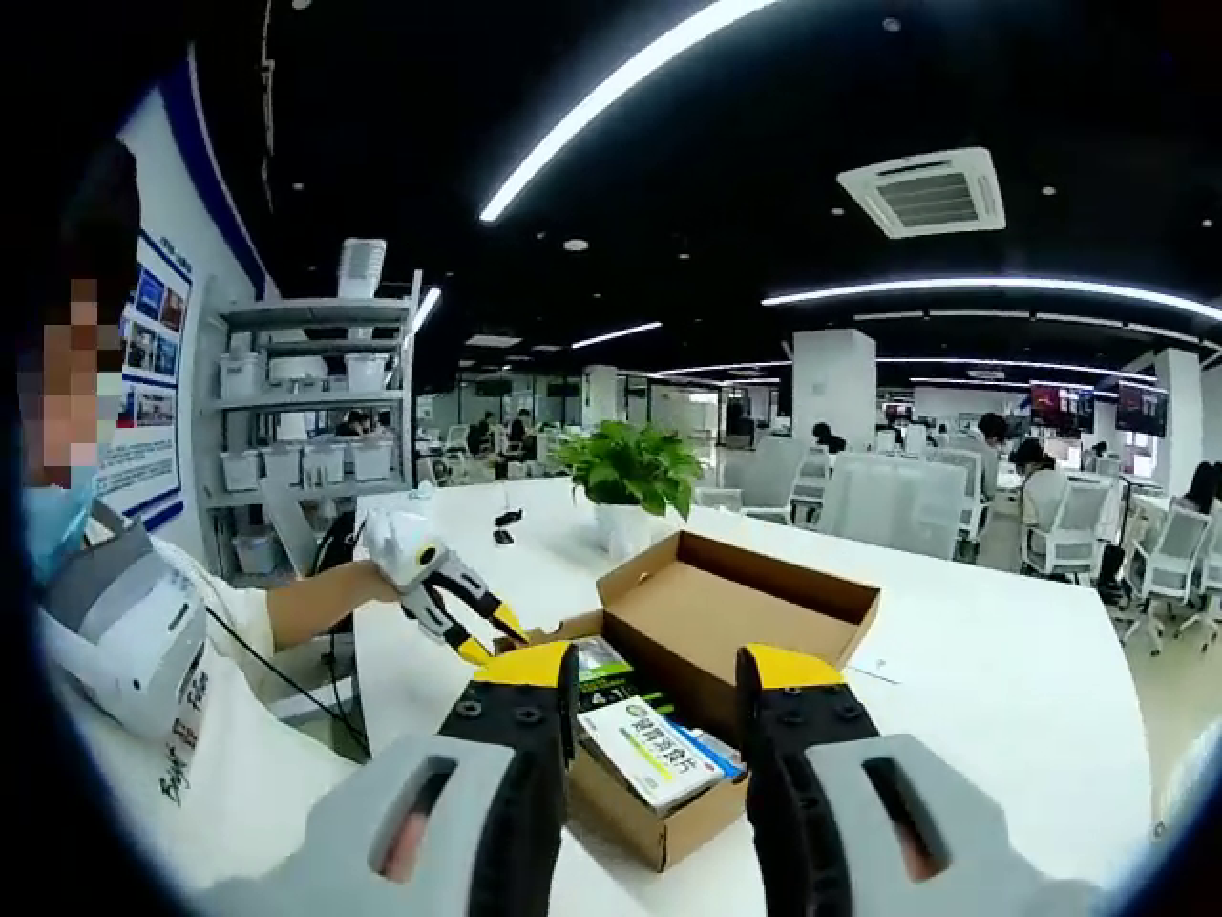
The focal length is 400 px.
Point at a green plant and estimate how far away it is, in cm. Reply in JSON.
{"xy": [625, 467], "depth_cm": 91.2}
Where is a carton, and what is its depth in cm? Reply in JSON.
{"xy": [697, 597], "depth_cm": 48.2}
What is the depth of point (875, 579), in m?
0.765
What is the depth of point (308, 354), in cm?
267.6
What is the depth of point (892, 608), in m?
0.623
